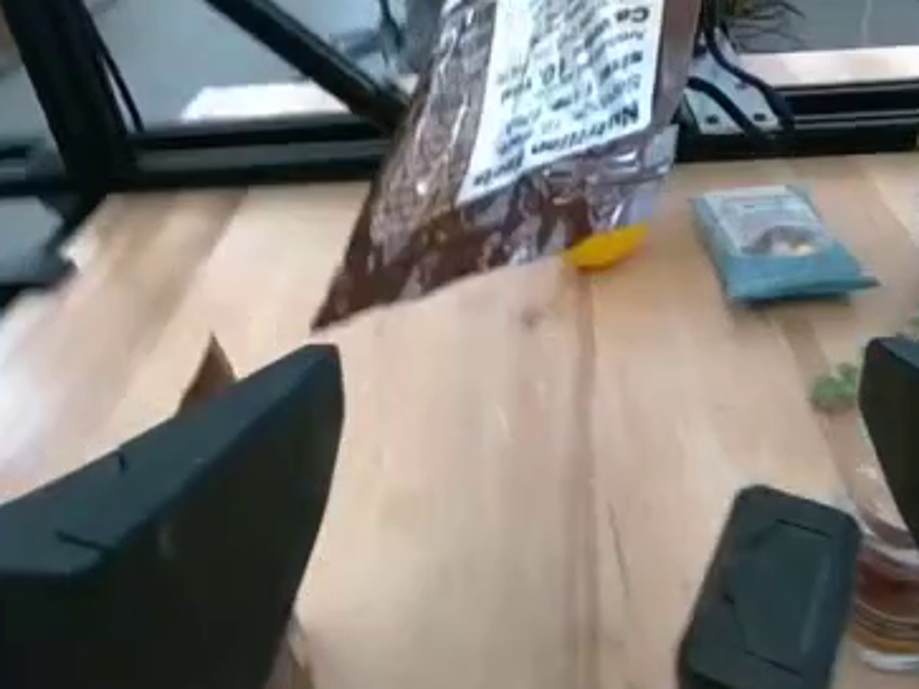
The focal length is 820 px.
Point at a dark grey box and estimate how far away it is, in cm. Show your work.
Pixel: (773, 588)
Opposite edges: (702, 588), (847, 624)
Apparent size = √((847 − 702)² + (624 − 588)²) = 149 px
Real size ≈ 3.2 cm
Depth = focal length × real size ÷ apparent size = 820 × 3.2 ÷ 149 = 17.6 cm
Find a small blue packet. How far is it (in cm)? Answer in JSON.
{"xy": [773, 234], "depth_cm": 42.0}
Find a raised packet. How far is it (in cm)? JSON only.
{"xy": [545, 44], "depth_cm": 12.4}
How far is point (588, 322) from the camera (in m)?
0.400
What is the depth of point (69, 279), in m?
0.467
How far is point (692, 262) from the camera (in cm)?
43.7
